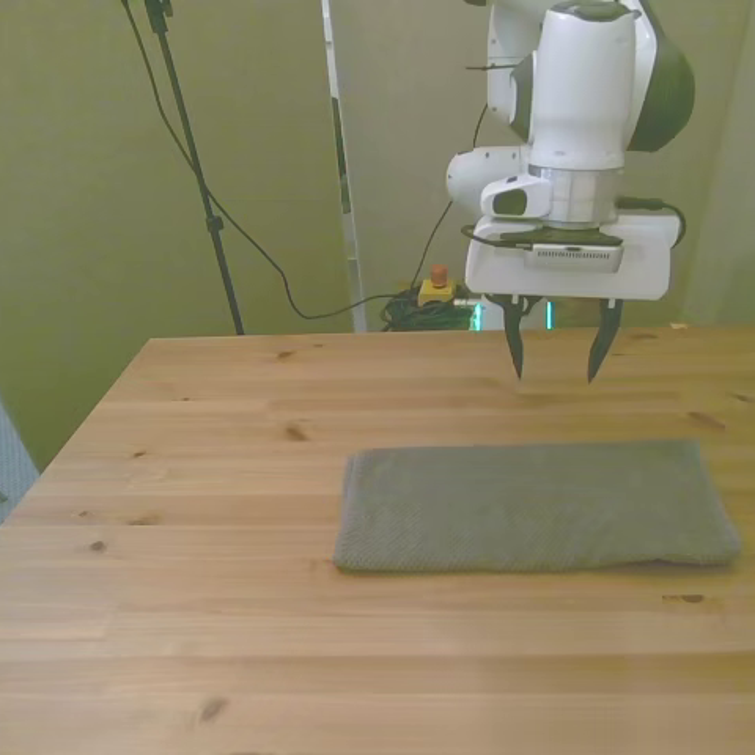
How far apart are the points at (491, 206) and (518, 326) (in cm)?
13.1
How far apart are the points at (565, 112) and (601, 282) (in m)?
0.164
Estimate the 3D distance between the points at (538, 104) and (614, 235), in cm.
13.7
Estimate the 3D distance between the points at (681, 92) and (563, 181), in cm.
16.1
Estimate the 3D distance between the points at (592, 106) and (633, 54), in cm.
5.4
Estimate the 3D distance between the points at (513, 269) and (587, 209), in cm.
9.3
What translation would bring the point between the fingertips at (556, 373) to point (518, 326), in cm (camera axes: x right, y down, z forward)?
-4.6, -4.9, -3.0
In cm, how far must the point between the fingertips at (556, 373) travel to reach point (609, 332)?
7.4
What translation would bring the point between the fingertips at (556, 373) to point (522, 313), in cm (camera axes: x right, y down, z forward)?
-4.2, -6.1, -3.6
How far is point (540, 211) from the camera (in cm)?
56.3
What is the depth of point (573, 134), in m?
0.529
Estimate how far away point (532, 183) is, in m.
0.566
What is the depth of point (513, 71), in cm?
60.1
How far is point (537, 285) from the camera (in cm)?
61.4
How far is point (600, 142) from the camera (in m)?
0.531
